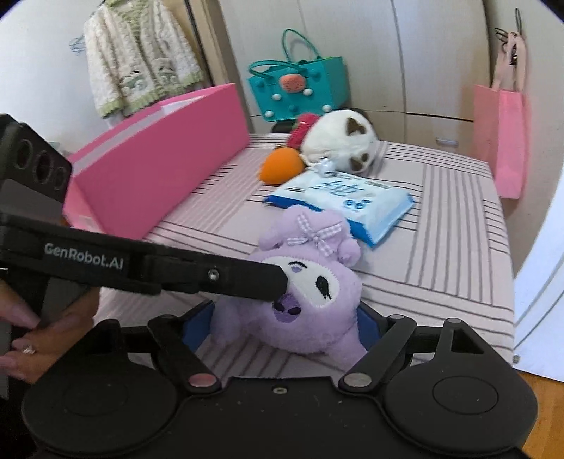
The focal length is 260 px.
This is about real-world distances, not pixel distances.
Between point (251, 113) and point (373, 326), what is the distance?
1244mm

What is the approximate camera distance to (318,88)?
2.483 feet

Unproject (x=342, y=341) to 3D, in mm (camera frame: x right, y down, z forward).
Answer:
(31, 47, 121)

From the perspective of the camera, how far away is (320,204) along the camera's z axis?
22.4 centimetres

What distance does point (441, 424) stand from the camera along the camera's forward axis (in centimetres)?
3.5

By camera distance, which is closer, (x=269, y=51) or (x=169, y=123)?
(x=169, y=123)

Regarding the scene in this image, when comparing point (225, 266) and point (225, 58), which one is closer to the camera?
point (225, 266)

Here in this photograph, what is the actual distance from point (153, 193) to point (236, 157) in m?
0.157

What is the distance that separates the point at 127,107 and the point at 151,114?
2.541 ft

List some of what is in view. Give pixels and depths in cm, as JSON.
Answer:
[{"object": "teal bag", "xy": [300, 88], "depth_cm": 76.6}, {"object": "open pink box", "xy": [159, 155], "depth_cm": 27.3}]

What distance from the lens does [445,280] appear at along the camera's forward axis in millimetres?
162

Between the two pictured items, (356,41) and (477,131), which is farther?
(356,41)

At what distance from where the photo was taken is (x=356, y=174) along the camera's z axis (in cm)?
28.6

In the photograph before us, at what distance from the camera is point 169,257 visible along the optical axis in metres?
0.087

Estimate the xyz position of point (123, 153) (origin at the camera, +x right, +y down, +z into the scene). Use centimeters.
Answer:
(-16.6, -9.7, 23.0)

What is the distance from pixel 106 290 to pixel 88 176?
4.67 inches

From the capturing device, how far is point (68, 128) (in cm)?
111.3

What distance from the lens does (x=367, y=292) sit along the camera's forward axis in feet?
0.565
